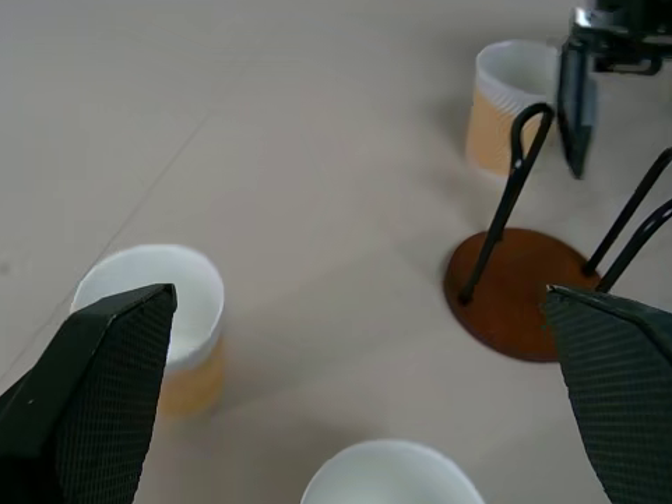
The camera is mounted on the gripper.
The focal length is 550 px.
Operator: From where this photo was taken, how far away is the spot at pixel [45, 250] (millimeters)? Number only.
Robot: 383
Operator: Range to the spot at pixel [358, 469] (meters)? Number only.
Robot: 0.230
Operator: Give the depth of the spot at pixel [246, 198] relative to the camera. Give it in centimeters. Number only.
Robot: 41.8
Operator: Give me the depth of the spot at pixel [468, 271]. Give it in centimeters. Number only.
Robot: 37.5
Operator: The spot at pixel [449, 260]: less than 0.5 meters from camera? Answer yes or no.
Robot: yes
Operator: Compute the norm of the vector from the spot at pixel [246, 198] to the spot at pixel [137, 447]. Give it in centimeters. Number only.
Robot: 34.6
